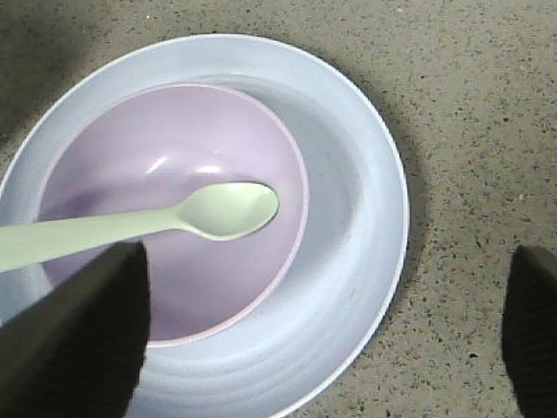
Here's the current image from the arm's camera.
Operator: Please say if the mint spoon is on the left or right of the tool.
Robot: Left
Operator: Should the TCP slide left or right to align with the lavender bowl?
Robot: Left
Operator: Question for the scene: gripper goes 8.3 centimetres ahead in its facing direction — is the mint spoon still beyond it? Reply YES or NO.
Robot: YES
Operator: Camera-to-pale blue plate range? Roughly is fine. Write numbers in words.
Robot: Thirty-seven centimetres
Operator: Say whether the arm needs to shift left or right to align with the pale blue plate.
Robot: Right
